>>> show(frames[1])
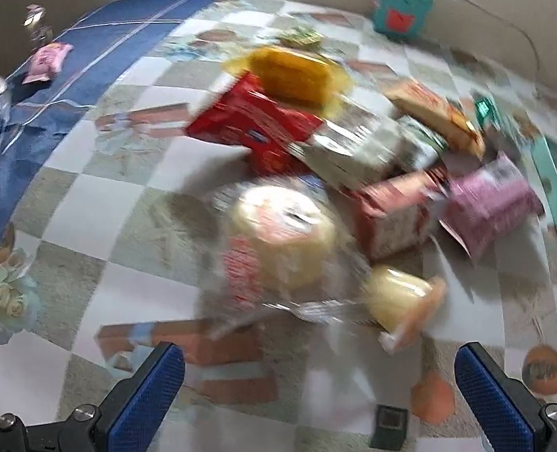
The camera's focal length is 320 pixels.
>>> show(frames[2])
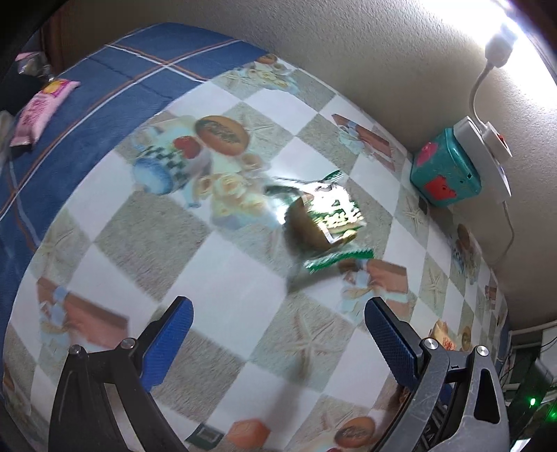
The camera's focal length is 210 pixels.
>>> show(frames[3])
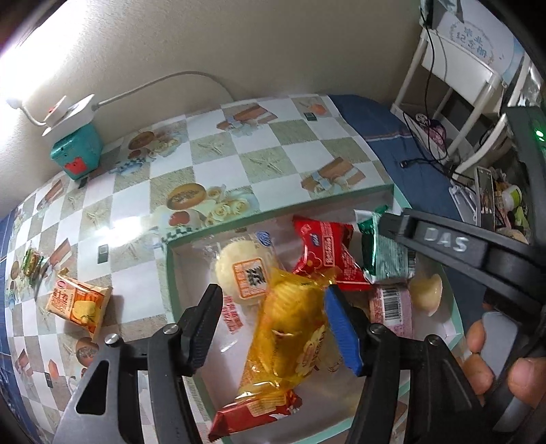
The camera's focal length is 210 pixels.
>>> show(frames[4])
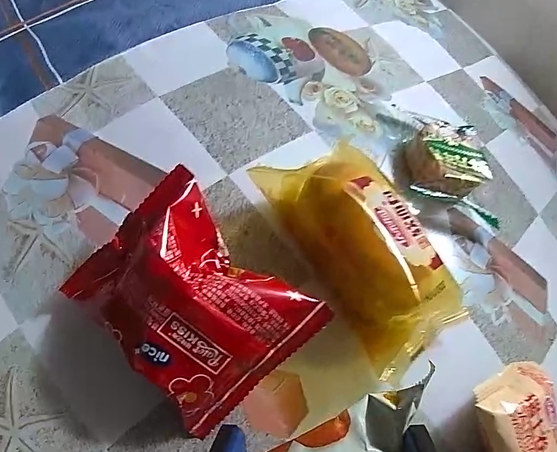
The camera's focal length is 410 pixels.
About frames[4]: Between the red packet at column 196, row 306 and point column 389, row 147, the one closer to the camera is the red packet at column 196, row 306.
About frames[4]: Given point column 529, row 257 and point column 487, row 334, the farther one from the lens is point column 529, row 257.
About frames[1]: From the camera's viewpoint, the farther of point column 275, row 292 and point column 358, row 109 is point column 358, row 109.
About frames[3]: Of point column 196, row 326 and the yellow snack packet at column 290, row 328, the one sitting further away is the yellow snack packet at column 290, row 328.
